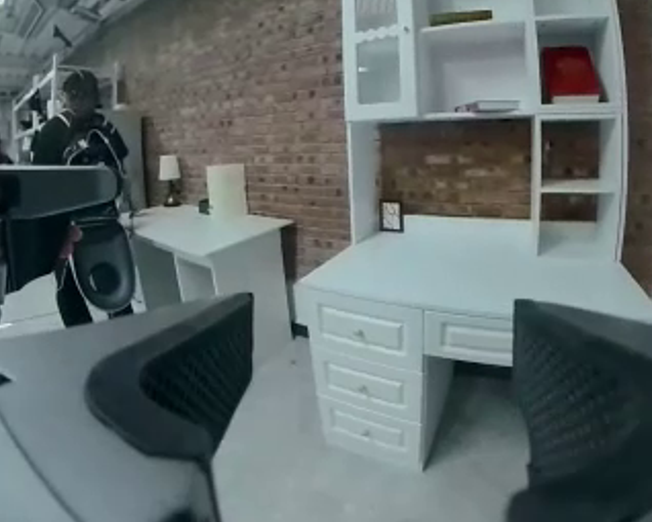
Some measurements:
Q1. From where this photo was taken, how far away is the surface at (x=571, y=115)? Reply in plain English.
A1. Its depth is about 70.7 centimeters.

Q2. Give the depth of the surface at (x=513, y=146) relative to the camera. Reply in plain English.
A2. About 107.6 centimeters from the camera.

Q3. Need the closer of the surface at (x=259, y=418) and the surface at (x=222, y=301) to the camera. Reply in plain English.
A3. The closer one is the surface at (x=222, y=301).

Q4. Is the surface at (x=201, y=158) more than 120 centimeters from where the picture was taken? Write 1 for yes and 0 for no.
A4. 1

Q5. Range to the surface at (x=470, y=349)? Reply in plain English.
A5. Maybe 81.1 centimeters.

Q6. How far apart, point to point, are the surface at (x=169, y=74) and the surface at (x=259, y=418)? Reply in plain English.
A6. The distance is about 235.7 centimeters.

